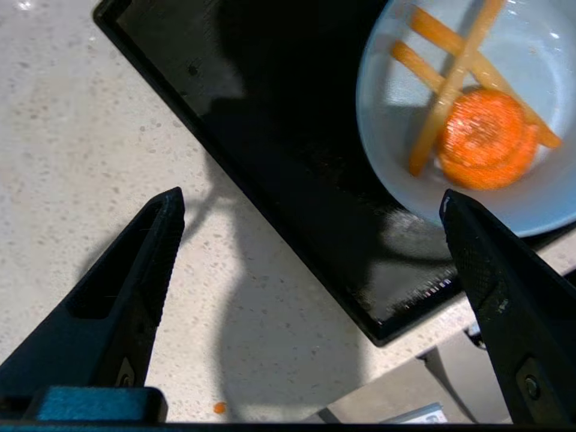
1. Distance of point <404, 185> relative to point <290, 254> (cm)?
9.7 centimetres
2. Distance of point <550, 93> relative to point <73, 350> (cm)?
22.1 centimetres
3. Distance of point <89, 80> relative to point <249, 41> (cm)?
10.4 centimetres
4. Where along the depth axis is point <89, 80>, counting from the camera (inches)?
9.3 inches
